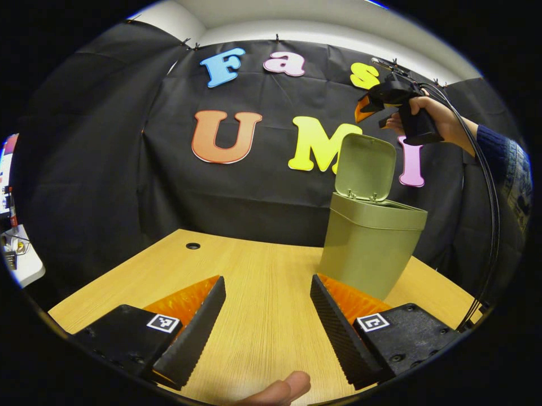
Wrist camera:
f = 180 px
Q: Of the surface at (204, 147) and the open bin at (371, 247), which sits deeper in the scene?
[A] the surface at (204, 147) [B] the open bin at (371, 247)
A: [A]
Q: What depth does the camera see the surface at (201, 278) at?
[A] 20 centimeters [B] 81 centimeters [C] 40 centimeters
A: [C]
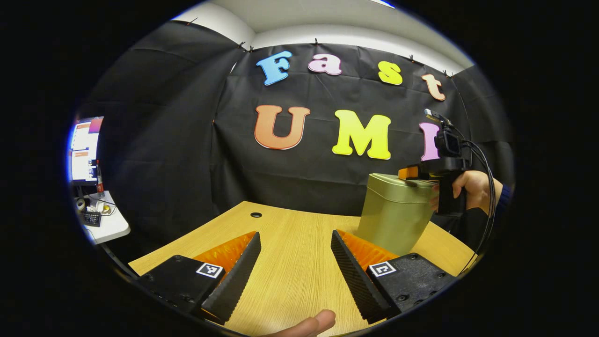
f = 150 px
Q: Of the surface at (215, 179) and the surface at (317, 276), which sits deeper in the scene?
[A] the surface at (215, 179) [B] the surface at (317, 276)
A: [A]
Q: What depth does the camera see the wooden counter at (290, 262) at?
[A] 50 centimeters [B] 34 centimeters
A: [B]
